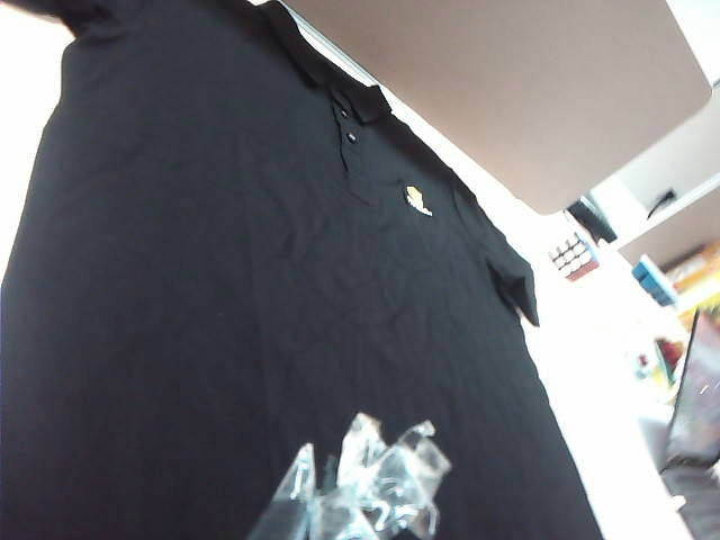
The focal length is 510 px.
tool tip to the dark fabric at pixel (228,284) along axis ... 18.1 cm
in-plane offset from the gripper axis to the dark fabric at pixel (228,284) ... left: 7.1 cm / down: 6.5 cm
